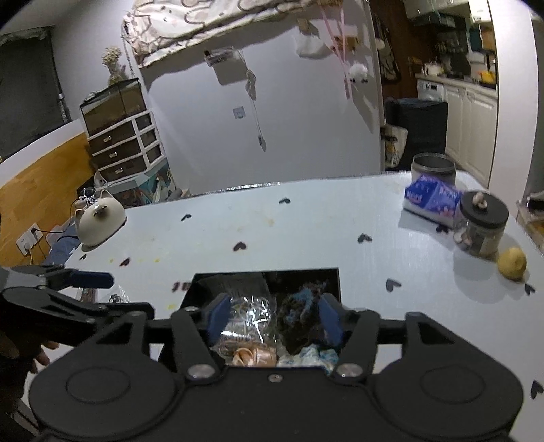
Need the closer of the black lid at (482, 222) and the blue tissue pack at (434, 199) to the camera.
=> the black lid
What's the camera's distance to the cream cat-shaped kettle at (99, 223)? Roughly is fine.
=> 601 mm
Tell me the distance from the viewpoint to the point at (154, 199). Roughly is fine.
=> 1177 mm
What's the depth to the point at (351, 354)? Roughly is fine.
=> 63 mm
Between the blue tissue pack at (434, 199) and the point at (351, 354), what's the distance? Roughly is fine.
=> 455 mm
the grey tin at (432, 167) or the white-blue floral pouch at (311, 354) nearer to camera
=> the white-blue floral pouch
Between the point at (417, 65) and the point at (488, 237), what's closest to the camera?
=> the point at (488, 237)
I want to know how far the point at (434, 148) is from the camera. Roughly is fine.
=> 1137 mm
